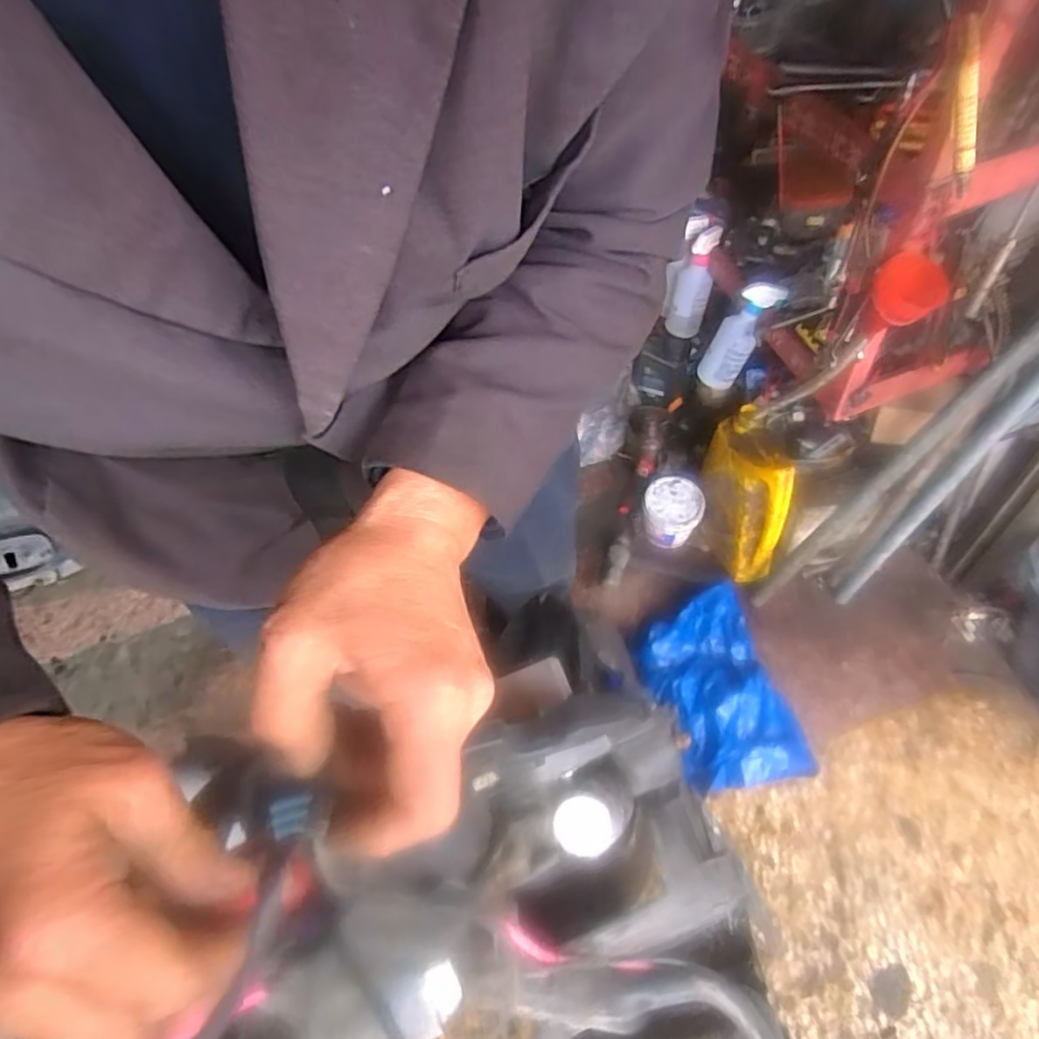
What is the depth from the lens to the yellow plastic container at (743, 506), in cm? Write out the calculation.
Edge pixels: (733, 414), (768, 574)
Real size parallel to the image plane ≈ 31.0 cm
Apparent size = sqrt((768 - 733)^2 + (574 - 414)^2) = 164 px
Focal length ≈ 640 px
Distance = focal length * real size / apparent size = 640 * 31.0 / 164 = 121.0 cm
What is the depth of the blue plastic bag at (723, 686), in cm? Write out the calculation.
Edge pixels: (694, 591), (783, 781)
Real size parallel to the image plane ≈ 37.2 cm
Apparent size = sqrt((783 - 694)^2 + (781 - 591)^2) = 210 px
Distance = focal length * real size / apparent size = 640 * 37.2 / 210 = 113.4 cm
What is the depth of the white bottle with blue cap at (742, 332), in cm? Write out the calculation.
Edge pixels: (771, 283), (705, 390)
Real size parallel to the image plane ≈ 23.1 cm
Apparent size = sqrt((771 - 705)^2 + (390 - 283)^2) = 126 px
Distance = focal length * real size / apparent size = 640 * 23.1 / 126 = 117.3 cm
